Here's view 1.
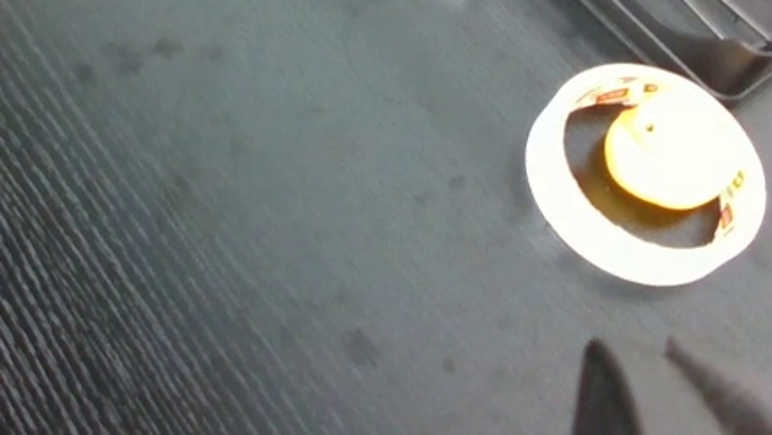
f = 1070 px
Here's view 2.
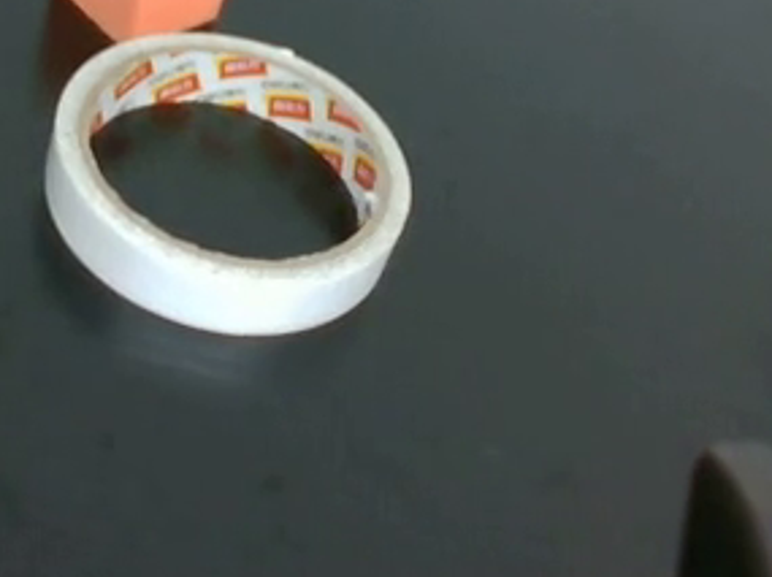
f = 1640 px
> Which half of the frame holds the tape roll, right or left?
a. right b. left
b
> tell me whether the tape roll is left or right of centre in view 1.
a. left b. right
b
